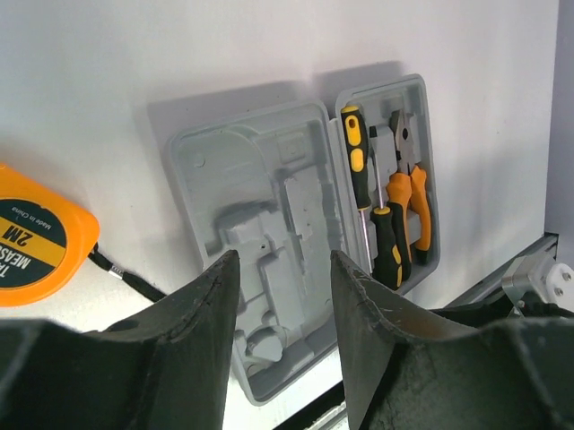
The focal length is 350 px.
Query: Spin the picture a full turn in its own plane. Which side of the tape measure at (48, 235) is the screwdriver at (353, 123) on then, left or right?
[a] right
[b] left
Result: [a]
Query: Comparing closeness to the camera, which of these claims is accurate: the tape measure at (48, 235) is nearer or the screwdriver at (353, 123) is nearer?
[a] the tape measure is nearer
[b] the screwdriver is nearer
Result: [a]
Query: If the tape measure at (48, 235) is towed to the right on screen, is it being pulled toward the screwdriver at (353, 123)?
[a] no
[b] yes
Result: [b]
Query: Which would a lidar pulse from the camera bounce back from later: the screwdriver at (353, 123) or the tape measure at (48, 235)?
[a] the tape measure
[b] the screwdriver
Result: [b]
